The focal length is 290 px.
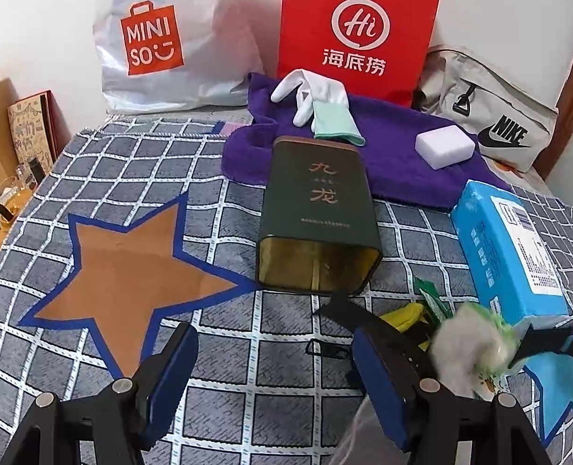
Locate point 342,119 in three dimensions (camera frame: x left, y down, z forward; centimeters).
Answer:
(-7.4, -14.9, 35.2)

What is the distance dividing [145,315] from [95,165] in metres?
0.219

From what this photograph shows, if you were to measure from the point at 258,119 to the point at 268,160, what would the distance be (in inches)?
2.74

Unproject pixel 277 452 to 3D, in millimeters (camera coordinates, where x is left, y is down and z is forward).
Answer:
(4, 131, 135)

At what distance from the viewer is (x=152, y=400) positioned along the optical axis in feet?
0.208

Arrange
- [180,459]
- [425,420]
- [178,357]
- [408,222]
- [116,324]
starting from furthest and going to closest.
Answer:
[408,222] > [116,324] > [180,459] > [178,357] > [425,420]

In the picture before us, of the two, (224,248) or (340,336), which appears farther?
(224,248)

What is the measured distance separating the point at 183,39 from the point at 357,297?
348 millimetres

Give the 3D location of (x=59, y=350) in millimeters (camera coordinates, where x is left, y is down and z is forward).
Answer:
(168, 84, 149)

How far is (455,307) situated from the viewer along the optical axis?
219 millimetres

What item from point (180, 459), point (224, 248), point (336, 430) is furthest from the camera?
point (224, 248)

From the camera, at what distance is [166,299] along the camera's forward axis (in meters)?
0.194

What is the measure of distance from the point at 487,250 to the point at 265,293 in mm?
207

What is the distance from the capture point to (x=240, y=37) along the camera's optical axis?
32.8 cm

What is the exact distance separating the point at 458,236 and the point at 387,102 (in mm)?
253

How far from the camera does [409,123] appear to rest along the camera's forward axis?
418 mm

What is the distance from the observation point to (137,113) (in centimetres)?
37.6

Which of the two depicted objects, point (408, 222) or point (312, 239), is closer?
point (312, 239)

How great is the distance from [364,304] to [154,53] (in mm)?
375

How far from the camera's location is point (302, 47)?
366mm

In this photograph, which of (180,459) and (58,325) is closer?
(180,459)

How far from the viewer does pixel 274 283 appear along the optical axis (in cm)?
20.8

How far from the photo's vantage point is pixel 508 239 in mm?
204
